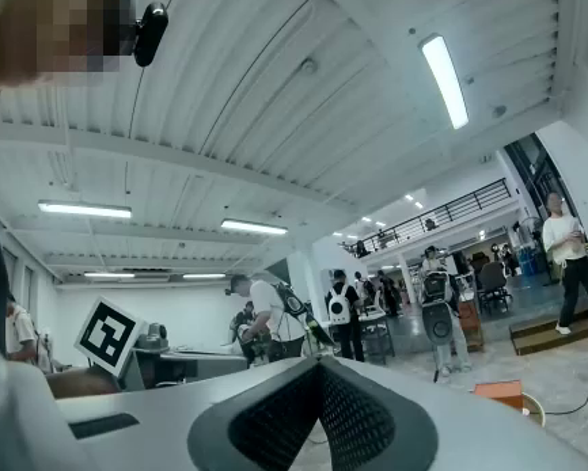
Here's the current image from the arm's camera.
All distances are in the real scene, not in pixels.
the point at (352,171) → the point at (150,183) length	2.73 m
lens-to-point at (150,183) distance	2.37 m
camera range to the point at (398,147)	2.45 m
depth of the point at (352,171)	2.90 m
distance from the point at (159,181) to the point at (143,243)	2.16 m
